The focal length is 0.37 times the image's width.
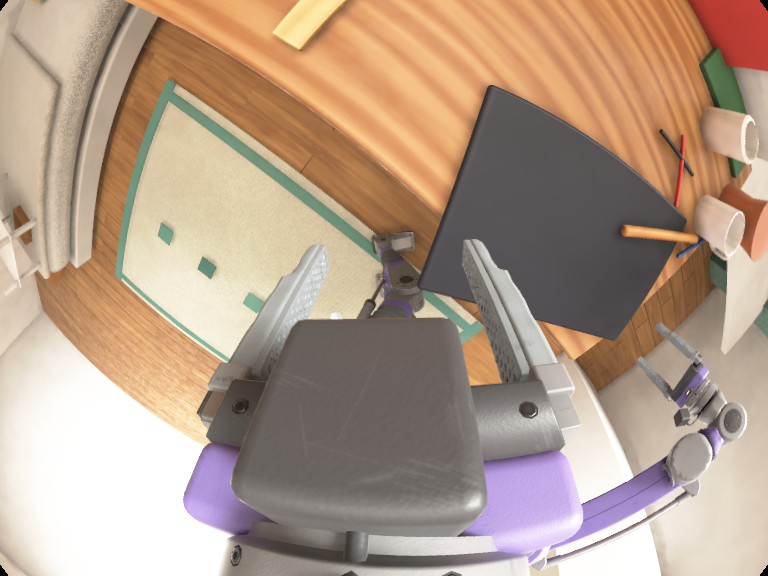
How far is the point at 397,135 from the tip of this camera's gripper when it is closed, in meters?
0.221

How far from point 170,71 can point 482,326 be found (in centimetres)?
200.6

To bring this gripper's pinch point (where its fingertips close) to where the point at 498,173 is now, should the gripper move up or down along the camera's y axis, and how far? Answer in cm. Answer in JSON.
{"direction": "up", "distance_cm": 12.2}

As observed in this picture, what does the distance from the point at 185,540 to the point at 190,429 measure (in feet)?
4.766

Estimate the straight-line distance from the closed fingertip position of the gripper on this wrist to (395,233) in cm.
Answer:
101.5

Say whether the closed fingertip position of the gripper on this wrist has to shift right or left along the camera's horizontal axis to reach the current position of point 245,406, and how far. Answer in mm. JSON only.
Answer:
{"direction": "left", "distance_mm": 40}

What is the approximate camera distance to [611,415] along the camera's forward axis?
154.0 centimetres

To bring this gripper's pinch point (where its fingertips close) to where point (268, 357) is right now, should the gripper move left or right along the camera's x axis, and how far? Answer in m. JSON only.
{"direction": "left", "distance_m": 0.046}

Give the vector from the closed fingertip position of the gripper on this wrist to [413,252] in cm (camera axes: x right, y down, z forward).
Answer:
(12.2, -13.4, 106.1)

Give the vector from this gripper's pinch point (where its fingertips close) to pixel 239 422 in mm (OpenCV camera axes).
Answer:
(-40, 51, -112)

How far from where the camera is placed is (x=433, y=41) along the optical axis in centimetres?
24.4

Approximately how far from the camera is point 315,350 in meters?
0.045

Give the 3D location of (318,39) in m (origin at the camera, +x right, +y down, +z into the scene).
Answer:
(-0.079, -0.300, 0.246)

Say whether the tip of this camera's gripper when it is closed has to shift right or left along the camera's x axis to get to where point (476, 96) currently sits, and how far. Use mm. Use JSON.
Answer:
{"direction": "right", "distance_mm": 105}

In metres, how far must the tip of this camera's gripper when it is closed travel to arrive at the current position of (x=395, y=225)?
1.028

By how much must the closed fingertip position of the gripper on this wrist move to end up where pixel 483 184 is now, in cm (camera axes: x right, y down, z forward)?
(11.8, -10.9, 15.8)

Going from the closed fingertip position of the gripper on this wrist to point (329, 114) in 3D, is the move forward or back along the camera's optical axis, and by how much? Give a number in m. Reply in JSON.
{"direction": "forward", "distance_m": 0.134}

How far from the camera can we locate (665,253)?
1.121 feet

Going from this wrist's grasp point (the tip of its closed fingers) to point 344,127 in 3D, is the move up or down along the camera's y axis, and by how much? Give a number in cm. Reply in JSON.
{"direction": "up", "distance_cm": 17.7}

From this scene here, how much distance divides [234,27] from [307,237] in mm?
993
